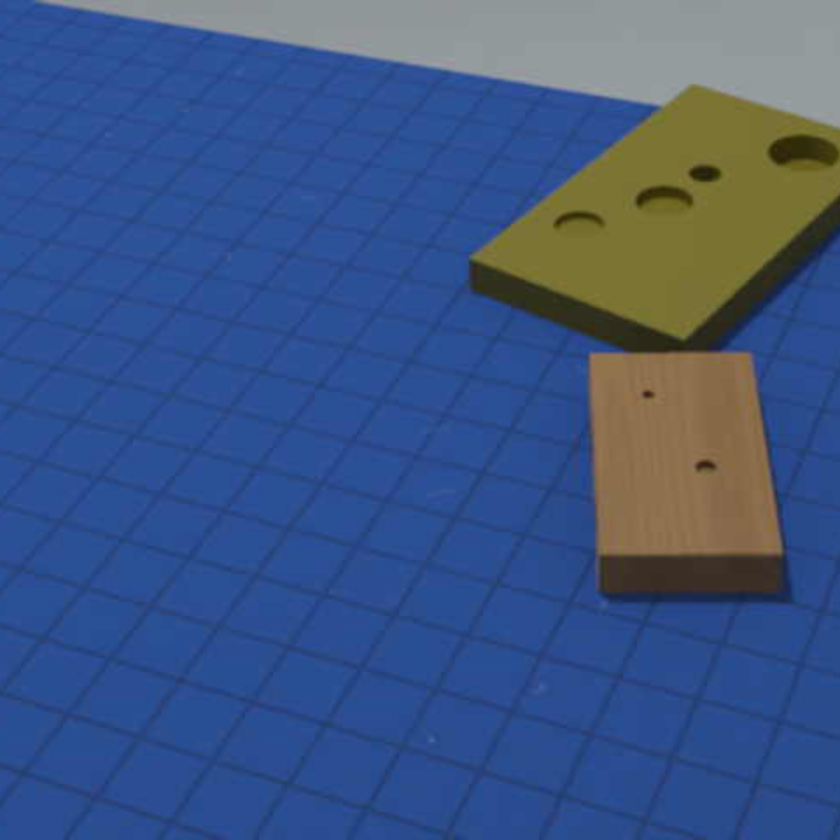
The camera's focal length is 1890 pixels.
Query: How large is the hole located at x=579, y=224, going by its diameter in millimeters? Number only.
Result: 22
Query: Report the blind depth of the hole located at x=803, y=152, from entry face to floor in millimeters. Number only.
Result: 13
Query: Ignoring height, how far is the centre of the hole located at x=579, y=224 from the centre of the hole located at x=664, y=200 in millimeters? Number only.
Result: 42
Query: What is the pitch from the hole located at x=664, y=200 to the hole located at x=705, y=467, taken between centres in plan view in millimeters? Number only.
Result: 184
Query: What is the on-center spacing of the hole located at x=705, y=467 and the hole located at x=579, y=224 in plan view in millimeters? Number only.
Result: 170
